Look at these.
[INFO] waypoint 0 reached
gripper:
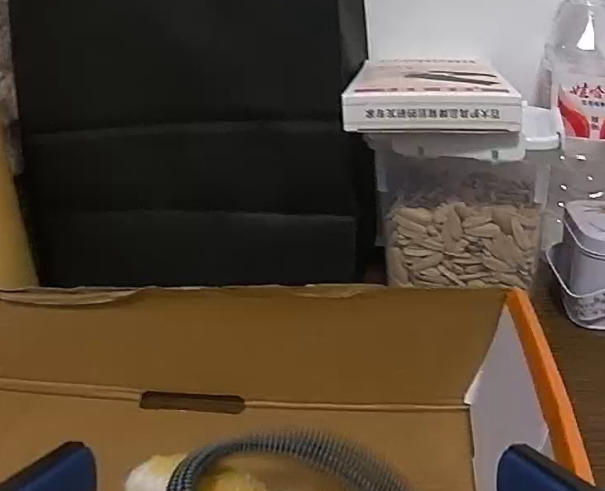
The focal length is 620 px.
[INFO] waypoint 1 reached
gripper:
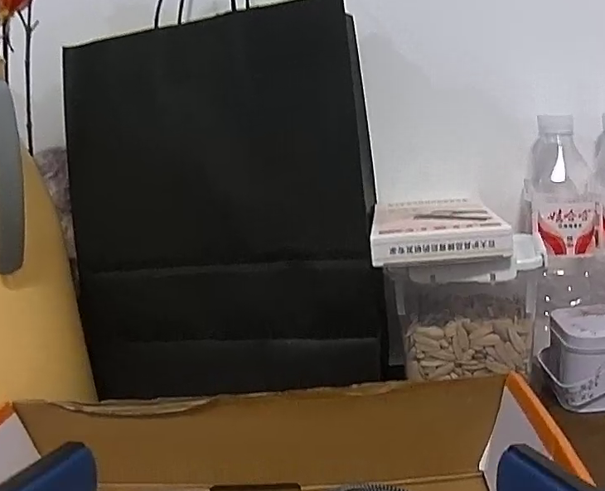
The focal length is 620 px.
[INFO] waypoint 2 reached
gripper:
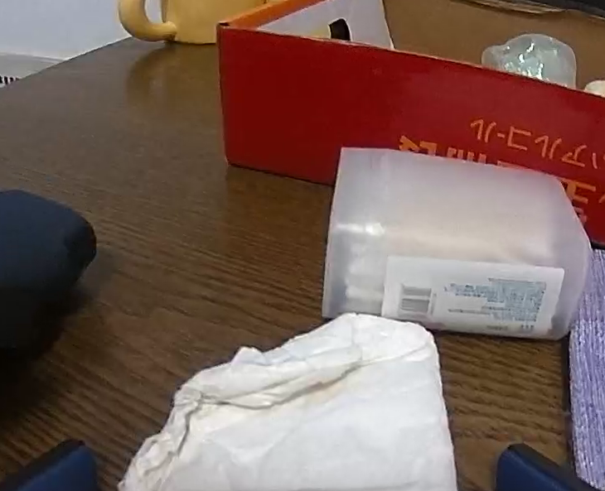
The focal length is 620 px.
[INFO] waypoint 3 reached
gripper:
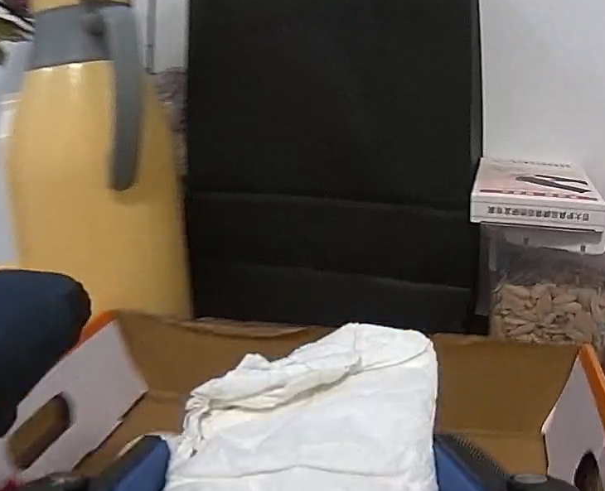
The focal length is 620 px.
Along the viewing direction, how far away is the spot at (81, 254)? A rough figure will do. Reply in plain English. 17 in from the camera.
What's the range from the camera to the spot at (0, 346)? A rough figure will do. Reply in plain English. Roughly 7 in.
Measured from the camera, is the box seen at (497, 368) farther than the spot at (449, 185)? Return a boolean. false
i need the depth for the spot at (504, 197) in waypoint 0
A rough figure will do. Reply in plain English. About 14 in from the camera.
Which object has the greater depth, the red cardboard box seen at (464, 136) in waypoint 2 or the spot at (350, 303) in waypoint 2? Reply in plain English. The red cardboard box seen at (464, 136) in waypoint 2 is more distant.
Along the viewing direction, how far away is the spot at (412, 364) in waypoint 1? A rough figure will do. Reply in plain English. I'd say 18 in.
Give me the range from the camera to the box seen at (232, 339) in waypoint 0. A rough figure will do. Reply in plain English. Looks like 12 in.
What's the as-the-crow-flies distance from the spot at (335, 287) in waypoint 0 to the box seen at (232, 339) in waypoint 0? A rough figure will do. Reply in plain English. Around 2 in.
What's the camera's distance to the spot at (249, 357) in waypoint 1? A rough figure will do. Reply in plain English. About 19 in.
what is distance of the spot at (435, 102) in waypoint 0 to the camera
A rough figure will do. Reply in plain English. It's roughly 13 in from the lens.
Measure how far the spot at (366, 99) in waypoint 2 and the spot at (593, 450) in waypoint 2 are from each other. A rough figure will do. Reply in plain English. Looks like 6 in.
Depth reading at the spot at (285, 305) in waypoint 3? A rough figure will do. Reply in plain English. Roughly 21 in.
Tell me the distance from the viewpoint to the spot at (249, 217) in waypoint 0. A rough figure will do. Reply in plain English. Its depth is about 16 in.
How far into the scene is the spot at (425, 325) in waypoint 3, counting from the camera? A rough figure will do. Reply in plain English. Its depth is about 20 in.
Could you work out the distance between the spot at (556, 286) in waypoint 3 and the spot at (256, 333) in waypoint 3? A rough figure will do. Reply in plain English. I get 9 in.
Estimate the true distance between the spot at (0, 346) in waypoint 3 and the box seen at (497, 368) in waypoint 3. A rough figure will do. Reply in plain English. They're about 12 in apart.
